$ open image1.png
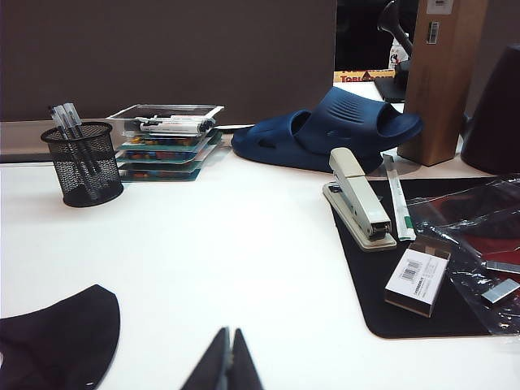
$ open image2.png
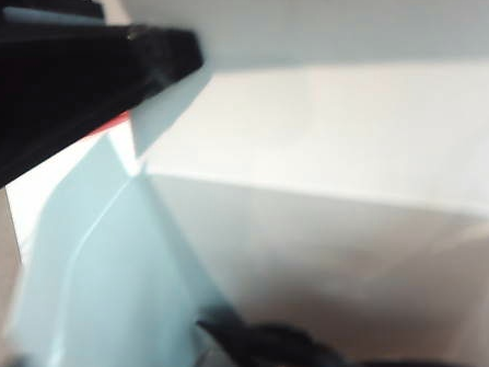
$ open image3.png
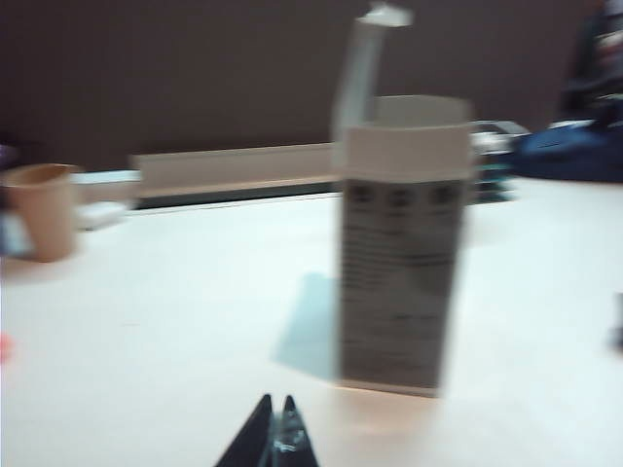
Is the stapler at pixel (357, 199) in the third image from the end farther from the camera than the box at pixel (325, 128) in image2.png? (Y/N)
Y.

